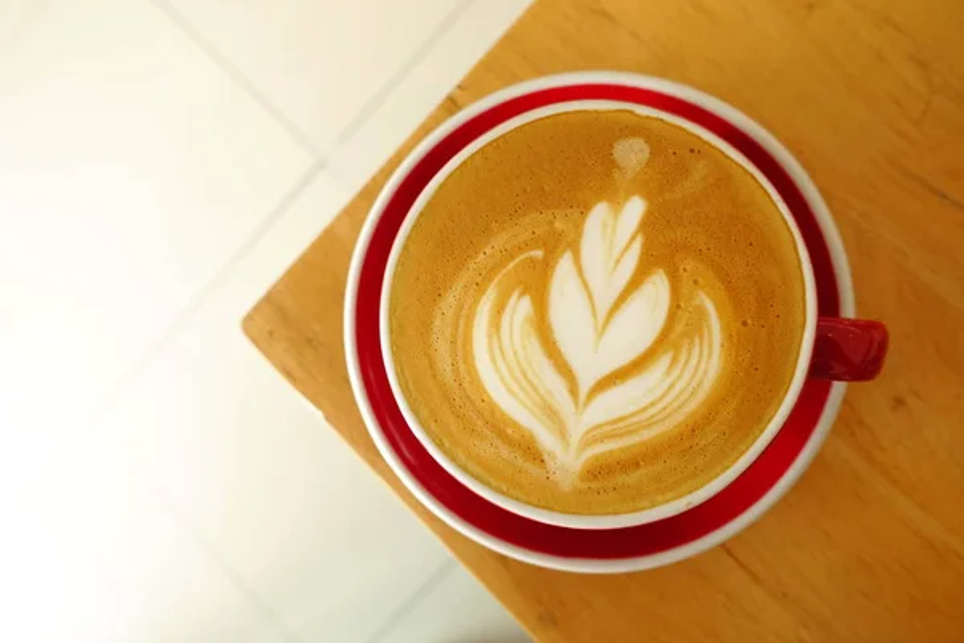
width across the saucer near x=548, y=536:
14.5 centimetres
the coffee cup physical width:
11.6 centimetres
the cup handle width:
1.6 centimetres
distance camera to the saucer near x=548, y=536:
36.9 centimetres
